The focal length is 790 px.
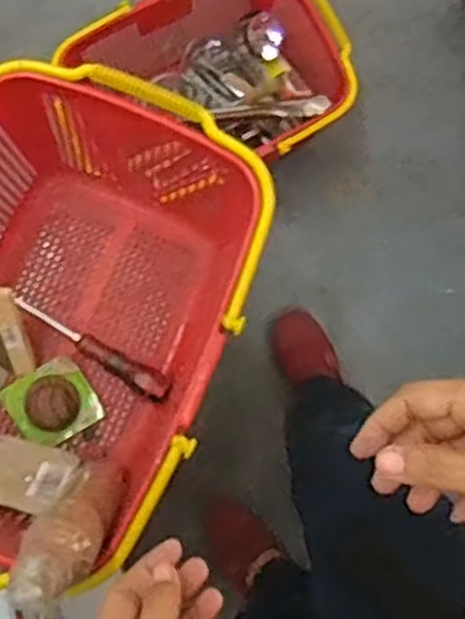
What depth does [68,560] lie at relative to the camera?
0.55 metres

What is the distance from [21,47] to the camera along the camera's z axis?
150.3cm

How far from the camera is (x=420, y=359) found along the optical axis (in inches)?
53.16

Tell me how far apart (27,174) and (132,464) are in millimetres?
336

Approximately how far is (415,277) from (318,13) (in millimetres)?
471

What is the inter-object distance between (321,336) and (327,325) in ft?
0.07

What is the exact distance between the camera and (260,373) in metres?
1.26

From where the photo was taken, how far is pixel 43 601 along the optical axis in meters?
0.52

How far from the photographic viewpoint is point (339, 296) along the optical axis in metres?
1.32

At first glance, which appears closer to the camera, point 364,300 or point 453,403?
point 453,403

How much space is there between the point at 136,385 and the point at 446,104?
83.0cm

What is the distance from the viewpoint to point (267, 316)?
4.177 ft

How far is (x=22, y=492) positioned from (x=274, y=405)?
1.872ft

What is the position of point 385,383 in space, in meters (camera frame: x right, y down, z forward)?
(0.248, 0.119, 1.319)

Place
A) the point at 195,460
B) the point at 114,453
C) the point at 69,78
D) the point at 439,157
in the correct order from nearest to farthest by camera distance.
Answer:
the point at 69,78, the point at 114,453, the point at 195,460, the point at 439,157

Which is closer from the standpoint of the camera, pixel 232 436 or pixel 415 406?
pixel 415 406

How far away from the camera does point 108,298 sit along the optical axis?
0.88 meters

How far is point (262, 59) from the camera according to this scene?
4.159 feet

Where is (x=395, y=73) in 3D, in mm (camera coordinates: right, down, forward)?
(282, -408, 1357)

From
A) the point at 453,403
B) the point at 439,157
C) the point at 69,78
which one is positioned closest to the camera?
the point at 453,403

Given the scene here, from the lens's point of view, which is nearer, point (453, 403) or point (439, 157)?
point (453, 403)

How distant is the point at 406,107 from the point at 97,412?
812 millimetres

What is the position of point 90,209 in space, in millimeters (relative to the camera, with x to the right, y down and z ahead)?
(-160, -113, 882)
